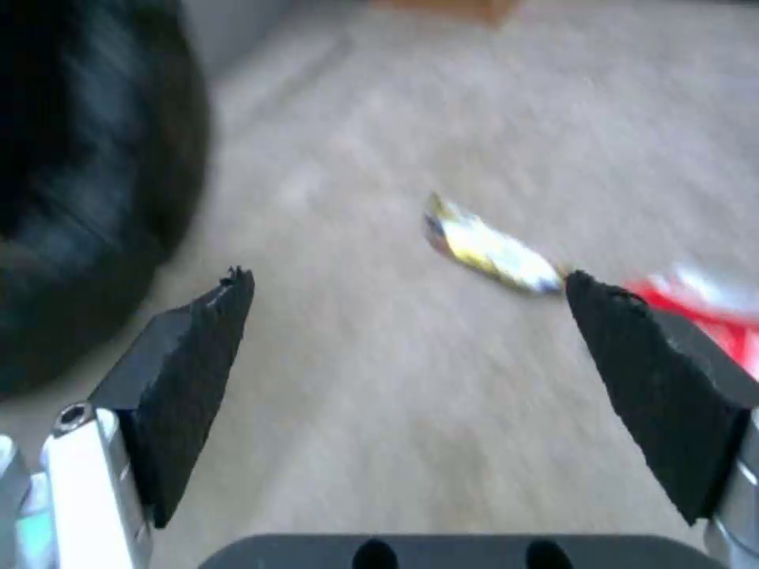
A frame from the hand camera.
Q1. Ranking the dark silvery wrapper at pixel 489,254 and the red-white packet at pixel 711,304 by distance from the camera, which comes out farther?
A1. The dark silvery wrapper lies farther out.

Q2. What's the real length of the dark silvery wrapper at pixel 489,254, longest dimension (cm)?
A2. 19.6 cm, roughly.

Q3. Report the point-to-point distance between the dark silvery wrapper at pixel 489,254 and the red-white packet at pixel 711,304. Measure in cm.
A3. Around 22.1 cm.

